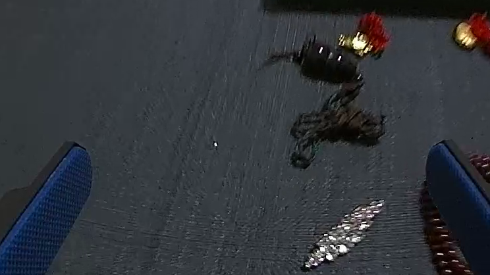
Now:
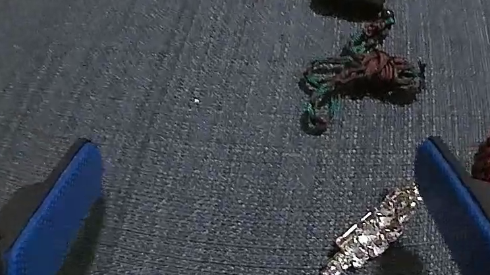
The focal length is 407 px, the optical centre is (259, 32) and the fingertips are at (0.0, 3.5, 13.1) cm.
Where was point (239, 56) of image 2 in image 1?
[246, 111]
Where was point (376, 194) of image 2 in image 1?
[345, 210]
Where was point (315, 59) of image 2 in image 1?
[303, 113]
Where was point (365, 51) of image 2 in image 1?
[340, 107]
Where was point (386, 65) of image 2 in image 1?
[354, 117]
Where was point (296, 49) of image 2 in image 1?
[288, 105]
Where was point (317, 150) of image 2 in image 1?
[303, 179]
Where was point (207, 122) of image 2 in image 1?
[223, 159]
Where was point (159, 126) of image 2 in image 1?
[188, 162]
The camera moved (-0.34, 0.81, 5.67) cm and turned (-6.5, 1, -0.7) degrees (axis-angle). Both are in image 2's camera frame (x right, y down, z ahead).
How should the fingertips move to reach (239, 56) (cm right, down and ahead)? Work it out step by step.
In image 1: (246, 111)
Lens distortion: small
With the camera's turn undone = (246, 111) rotated by (6.5, -1, 0.7) degrees = (238, 64)
Parallax in y = 64 - 56 = 8 px, too small to triangulate
Depth by eye ≈ 16.0 cm
Right of the camera = (x - centre x) × depth / focal length = (239 - 259) × 16.0 / 407 = -0.8 cm
Down from the camera = (y - centre y) × depth / focal length = (56 - 32) × 16.0 / 407 = 0.9 cm
Offset = (right, down, depth) - fingertips = (-0.8, 0.9, 16.0) - (0.0, 3.5, 13.1) = (-0.8, -2.6, 2.9) cm
Is that point where the fingertips would close? no
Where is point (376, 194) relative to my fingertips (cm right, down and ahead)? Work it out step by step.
In image 1: (345, 210)
Lens distortion: large, but it has little effect on this depth
With the camera's turn undone = (345, 210) rotated by (6.5, -1, 0.7) degrees = (332, 158)
Parallax in x = 332 - 376 = -44 px
Pixels from centre = 332 - 259 = 73 px
Depth = (focal length × move right - pixels from centre × move ahead) / parallax = (407 × (-0.34) - 73 × 5.67) / (-44) = (-138.38 - 413.91) / (-44) = -552.29 / (-44) = 12.6 cm
Right of the camera ≈ 3.9 cm
Down from the camera ≈ 5.4 cm
Offset = (right, down, depth) - fingertips = (3.9, 5.4, 12.6) - (0.0, 3.5, 13.1) = (3.9, 1.9, -0.5) cm
Is that point where the fingertips would close? maybe
